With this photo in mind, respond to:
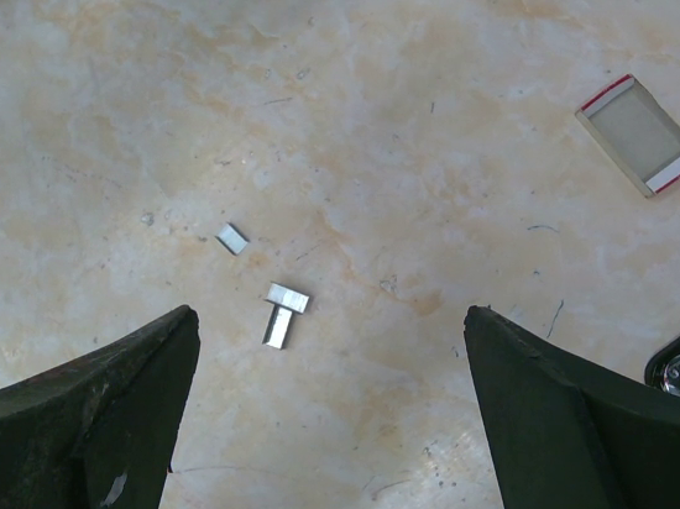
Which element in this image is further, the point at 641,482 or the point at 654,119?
the point at 654,119

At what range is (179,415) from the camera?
132mm

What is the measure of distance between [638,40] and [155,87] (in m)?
0.323

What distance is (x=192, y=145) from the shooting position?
0.335 m

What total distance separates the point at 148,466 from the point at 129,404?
0.81 inches

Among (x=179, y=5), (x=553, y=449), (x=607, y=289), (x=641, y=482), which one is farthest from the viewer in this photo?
(x=179, y=5)

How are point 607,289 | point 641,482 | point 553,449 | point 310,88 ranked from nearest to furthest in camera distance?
point 641,482 < point 553,449 < point 607,289 < point 310,88

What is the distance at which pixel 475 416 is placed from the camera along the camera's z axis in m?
0.287

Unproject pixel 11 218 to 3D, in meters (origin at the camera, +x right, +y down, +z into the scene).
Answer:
(-0.238, -0.026, 0.351)

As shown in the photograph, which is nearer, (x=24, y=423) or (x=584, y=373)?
(x=24, y=423)

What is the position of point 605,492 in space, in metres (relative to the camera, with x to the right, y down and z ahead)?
(0.041, 0.036, 0.073)

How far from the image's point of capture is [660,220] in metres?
0.283

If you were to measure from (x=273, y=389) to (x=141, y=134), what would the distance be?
0.200m

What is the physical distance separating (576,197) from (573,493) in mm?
245

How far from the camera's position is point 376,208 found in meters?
0.310

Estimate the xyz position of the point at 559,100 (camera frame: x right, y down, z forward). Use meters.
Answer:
(0.138, -0.097, 0.300)

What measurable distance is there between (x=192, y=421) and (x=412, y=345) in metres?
0.150

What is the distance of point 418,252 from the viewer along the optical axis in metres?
0.303

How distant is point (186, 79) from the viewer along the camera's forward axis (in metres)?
0.342

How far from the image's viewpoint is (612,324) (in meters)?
0.281

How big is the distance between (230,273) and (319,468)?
0.443 ft

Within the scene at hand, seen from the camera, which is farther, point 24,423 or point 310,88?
point 310,88

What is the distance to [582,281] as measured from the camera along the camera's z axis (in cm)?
28.6
